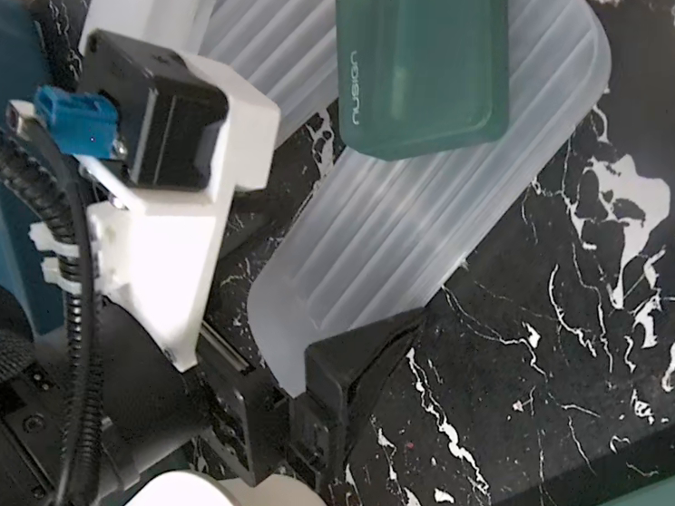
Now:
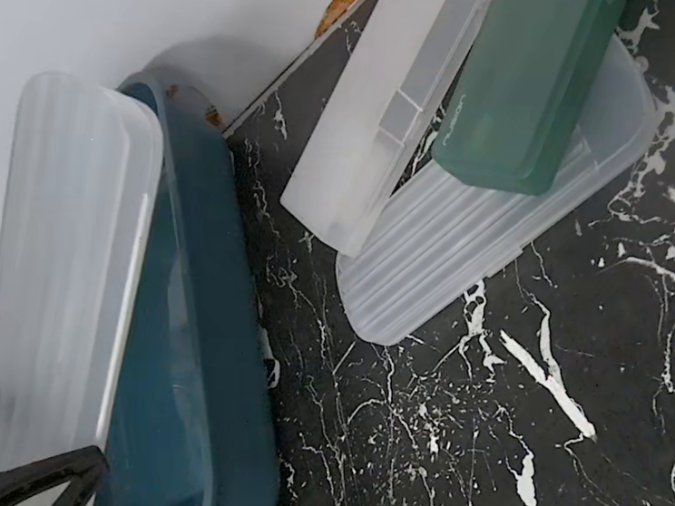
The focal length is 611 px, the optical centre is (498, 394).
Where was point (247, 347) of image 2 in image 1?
hidden
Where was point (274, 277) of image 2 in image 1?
hidden
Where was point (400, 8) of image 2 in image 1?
out of view
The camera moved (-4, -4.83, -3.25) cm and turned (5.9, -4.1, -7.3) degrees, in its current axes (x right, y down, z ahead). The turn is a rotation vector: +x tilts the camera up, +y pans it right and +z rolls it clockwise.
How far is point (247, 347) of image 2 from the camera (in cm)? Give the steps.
Match in image 1: hidden, so can't triangulate
Depth ≈ 44.0 cm
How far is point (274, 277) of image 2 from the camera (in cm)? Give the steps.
Match in image 1: hidden, so can't triangulate
Depth ≈ 47.5 cm
